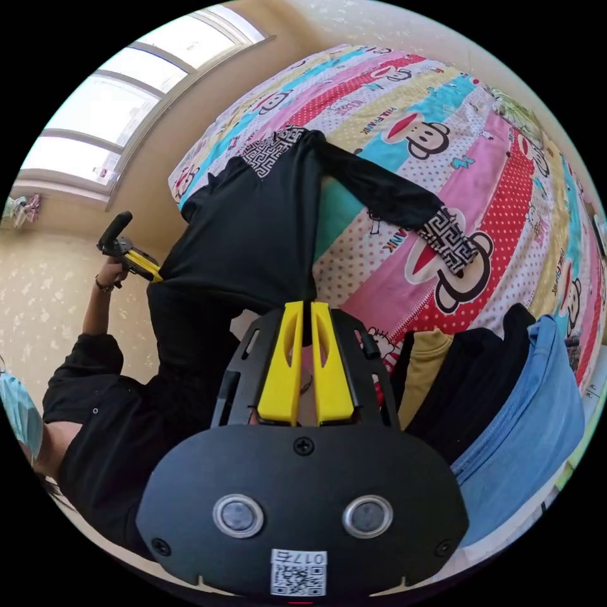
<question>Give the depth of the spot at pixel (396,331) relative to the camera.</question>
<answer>29.5cm</answer>
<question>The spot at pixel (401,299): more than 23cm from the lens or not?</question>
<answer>Yes</answer>
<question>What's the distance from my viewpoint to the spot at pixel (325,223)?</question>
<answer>35.0cm</answer>
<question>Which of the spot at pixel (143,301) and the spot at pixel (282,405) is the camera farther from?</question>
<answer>The spot at pixel (143,301)</answer>
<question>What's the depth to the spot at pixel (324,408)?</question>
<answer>6.1cm</answer>
